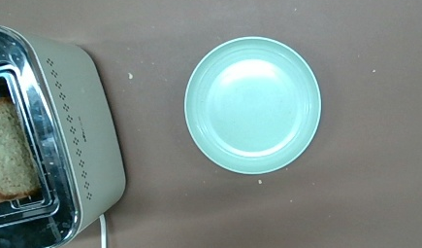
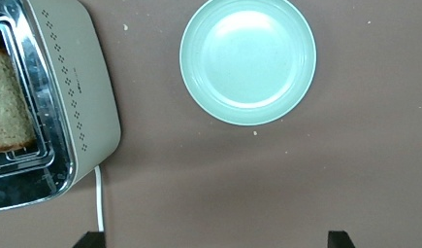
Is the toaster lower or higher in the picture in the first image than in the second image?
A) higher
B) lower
B
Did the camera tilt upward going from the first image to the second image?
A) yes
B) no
B
